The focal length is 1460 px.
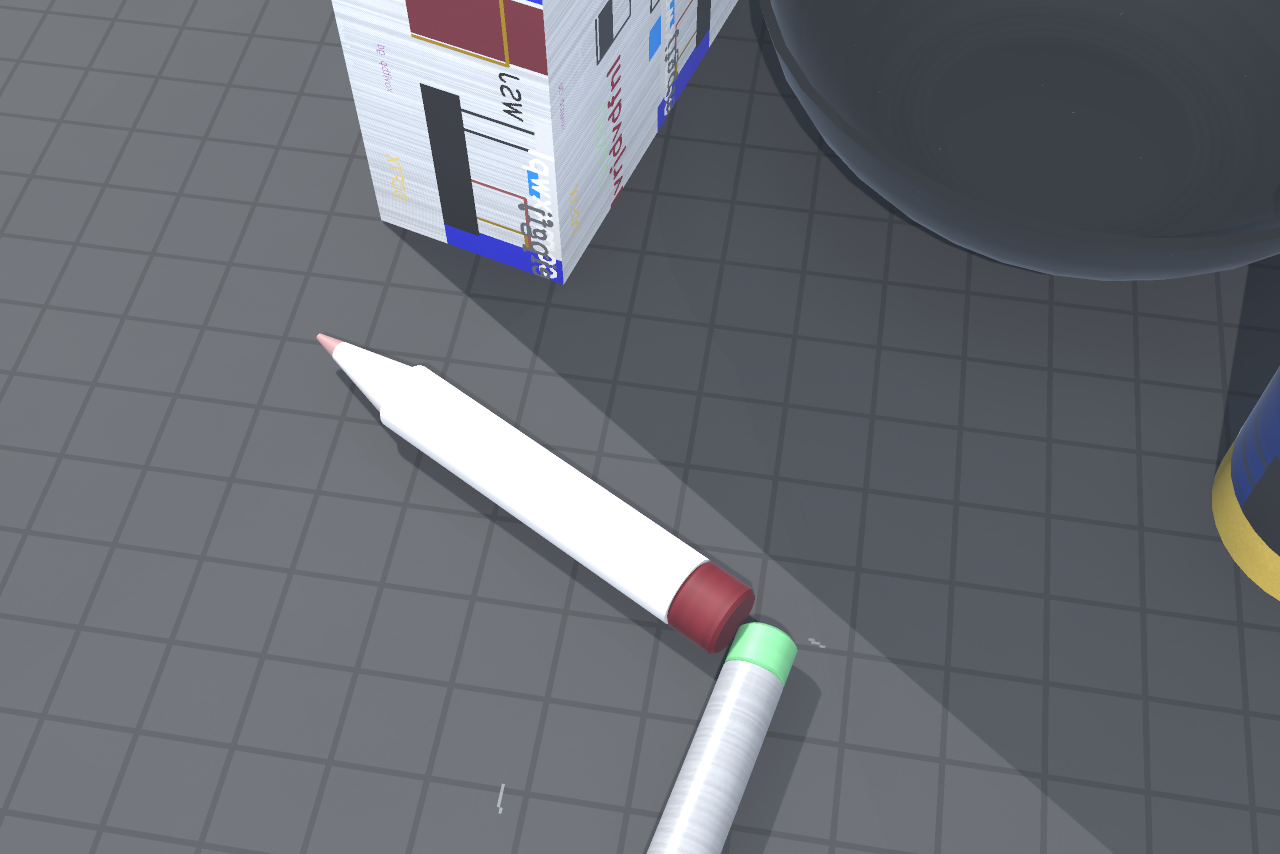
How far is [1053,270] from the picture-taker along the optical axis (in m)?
0.371

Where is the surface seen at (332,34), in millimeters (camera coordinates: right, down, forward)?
(-99, -127, 472)

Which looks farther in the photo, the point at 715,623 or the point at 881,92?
the point at 881,92

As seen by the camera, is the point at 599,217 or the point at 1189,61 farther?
the point at 1189,61

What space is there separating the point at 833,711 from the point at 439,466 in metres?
0.119

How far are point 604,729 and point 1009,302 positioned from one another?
0.169 meters

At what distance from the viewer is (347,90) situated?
0.458 meters

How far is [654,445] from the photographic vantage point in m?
0.385

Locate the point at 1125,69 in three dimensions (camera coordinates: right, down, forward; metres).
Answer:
(0.151, -0.111, 0.456)

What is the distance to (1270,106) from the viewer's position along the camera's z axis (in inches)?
17.12

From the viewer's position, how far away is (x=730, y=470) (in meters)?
0.380

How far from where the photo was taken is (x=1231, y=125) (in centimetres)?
43.9

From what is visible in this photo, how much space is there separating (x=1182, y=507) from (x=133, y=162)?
0.315m

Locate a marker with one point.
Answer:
(552,498)

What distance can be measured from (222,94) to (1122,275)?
27.5 centimetres

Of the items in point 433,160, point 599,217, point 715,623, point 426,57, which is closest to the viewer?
point 715,623

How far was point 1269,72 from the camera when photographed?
440 mm

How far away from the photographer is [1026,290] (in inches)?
16.25
